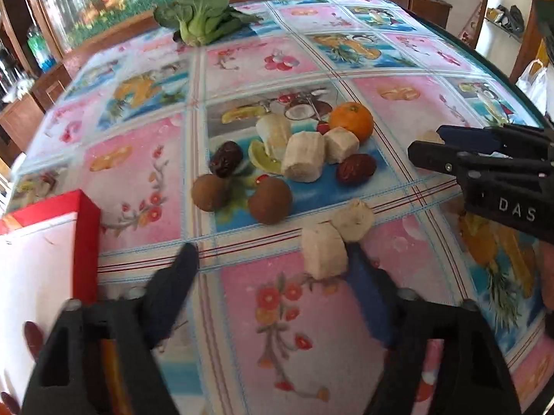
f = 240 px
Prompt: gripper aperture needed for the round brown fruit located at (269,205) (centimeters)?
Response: My estimate is 2.2 cm.

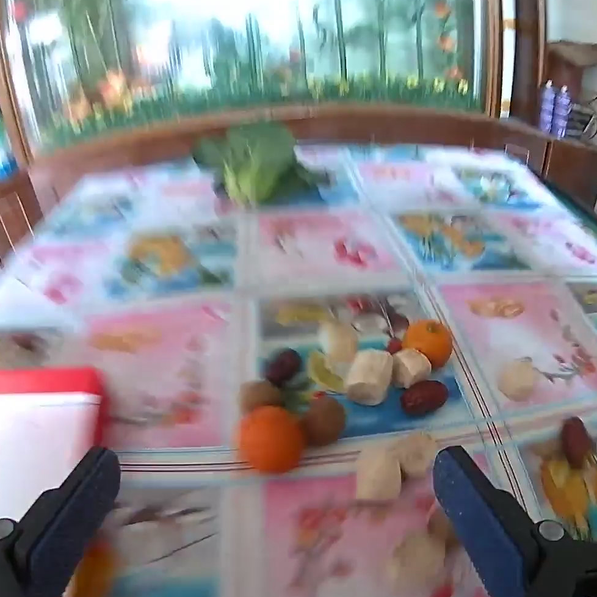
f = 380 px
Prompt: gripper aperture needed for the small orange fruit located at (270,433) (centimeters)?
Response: My estimate is 3.2 cm.

